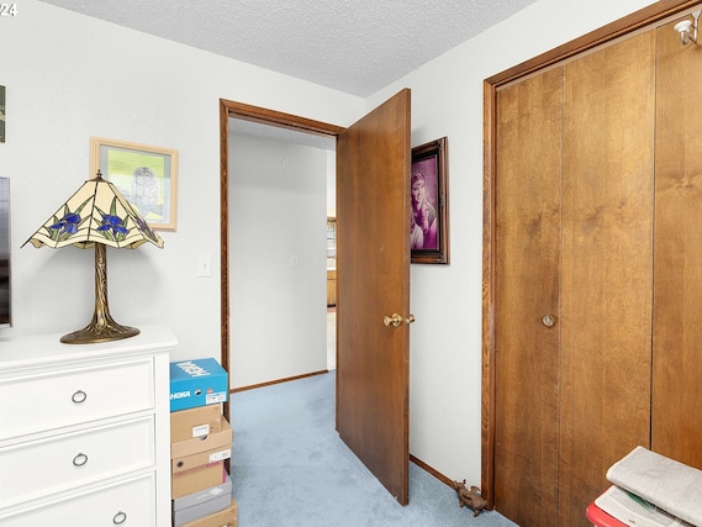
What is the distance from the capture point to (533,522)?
1663 millimetres

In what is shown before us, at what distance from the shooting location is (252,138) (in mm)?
3444

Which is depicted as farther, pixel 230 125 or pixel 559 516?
pixel 230 125

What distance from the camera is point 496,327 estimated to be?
71.6 inches

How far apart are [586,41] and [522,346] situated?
1.27 m

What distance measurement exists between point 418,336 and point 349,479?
893 millimetres

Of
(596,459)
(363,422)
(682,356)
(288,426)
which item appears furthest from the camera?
(288,426)

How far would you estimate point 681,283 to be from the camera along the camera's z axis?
1.21m

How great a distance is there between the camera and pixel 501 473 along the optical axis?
1.81m

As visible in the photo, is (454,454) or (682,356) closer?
(682,356)

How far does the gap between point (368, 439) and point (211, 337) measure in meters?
1.08

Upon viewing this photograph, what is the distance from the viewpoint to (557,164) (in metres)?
1.56

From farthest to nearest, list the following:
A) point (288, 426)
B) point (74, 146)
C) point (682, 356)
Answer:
point (288, 426), point (74, 146), point (682, 356)

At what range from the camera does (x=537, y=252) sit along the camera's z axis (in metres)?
1.64

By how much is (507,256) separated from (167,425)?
1638 mm

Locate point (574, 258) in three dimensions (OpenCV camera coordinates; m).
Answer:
(0.90, -0.02, 1.50)

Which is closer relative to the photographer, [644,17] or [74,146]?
[644,17]

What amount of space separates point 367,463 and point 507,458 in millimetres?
829

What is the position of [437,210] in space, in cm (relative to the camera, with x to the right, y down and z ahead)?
(48, -30, 209)

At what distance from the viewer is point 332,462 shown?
2.29 metres

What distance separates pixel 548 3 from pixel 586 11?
0.19m

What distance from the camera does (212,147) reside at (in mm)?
2059

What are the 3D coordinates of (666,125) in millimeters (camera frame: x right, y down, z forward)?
(1059, -463, 1243)
